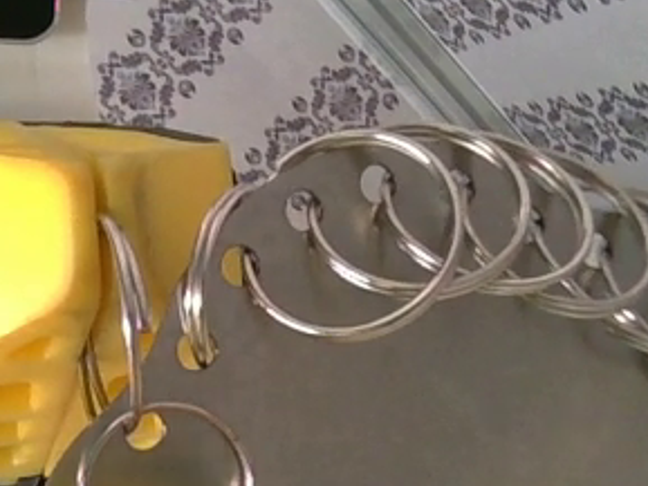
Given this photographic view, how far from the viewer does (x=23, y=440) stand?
4.49 inches

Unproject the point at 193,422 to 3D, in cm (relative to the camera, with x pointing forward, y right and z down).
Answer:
(11.5, -1.7, 2.4)

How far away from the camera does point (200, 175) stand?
11.4 centimetres

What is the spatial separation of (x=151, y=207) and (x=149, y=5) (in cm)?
64.9

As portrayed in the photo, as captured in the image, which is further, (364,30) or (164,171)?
(364,30)

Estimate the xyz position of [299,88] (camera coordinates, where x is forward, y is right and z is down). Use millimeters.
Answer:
(764, -23, -128)

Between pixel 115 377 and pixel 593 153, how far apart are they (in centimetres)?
68.7

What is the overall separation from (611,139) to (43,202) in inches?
26.36

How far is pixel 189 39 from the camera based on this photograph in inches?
28.67

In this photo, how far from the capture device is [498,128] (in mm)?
802

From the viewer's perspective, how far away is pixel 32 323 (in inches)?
3.60

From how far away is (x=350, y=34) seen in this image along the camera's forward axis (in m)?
0.778

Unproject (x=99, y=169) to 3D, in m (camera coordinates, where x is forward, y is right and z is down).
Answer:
(0.096, -0.025, -0.008)

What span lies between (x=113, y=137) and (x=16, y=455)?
0.162ft

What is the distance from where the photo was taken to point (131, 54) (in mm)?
711

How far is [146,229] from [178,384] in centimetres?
2.3

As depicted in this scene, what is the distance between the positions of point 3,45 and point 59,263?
0.092m

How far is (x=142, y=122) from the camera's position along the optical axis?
0.718m

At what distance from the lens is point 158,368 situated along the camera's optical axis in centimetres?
11.2
